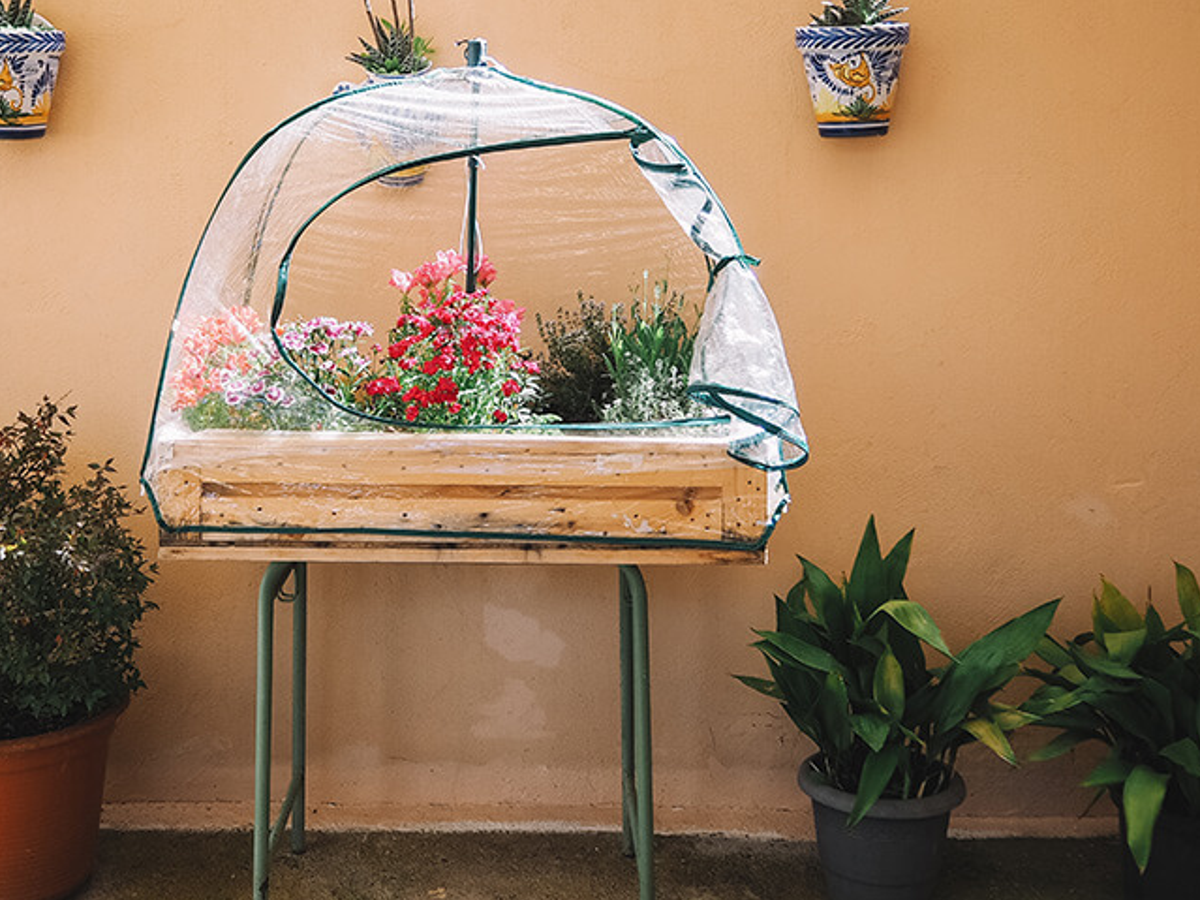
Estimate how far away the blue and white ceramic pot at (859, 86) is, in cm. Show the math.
Endpoints: (852, 26), (852, 136)
Real span ≈ 27.7 cm
Apparent span = 136 - 26 = 110 px
Focal length ≈ 1250 px
Distance = focal length · real span / apparent span = 1250 · 27.7 / 110 = 314.8 cm
